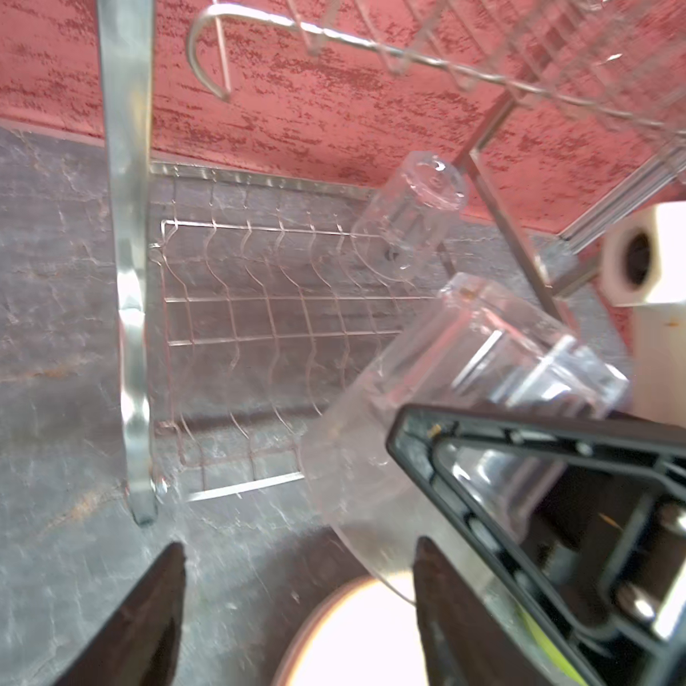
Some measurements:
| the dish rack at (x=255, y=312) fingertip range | 309 millimeters. |
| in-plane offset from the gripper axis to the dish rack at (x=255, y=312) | 39 millimeters to the left, then 64 millimeters down. |
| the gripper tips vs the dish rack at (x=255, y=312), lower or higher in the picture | Lower. |
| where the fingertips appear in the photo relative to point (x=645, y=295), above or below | Below. |
